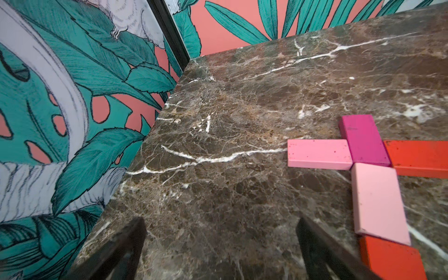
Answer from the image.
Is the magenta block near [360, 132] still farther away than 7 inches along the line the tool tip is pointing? no
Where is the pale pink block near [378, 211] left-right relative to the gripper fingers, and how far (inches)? 5.3 inches right
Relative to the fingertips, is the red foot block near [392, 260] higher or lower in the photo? lower
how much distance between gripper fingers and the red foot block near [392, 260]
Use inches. about 5.3 inches
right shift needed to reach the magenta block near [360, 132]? yes
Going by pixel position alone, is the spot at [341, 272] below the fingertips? yes
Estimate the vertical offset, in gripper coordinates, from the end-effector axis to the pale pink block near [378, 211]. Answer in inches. 1.0 inches down
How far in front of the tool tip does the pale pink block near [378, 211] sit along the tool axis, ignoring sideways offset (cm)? about 2.9 centimetres
